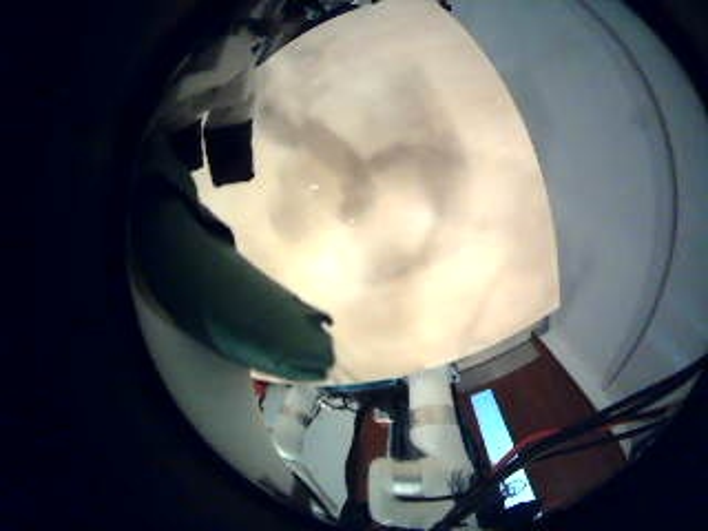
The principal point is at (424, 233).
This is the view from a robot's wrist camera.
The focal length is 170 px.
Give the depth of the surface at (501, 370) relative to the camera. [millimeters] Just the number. 1038
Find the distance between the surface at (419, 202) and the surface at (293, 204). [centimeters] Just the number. 19.2
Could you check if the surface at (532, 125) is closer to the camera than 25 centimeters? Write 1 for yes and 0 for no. 0
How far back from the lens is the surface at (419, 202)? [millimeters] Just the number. 223
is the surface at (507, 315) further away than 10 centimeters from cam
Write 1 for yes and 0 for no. 1
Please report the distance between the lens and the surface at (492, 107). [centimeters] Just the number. 20.1
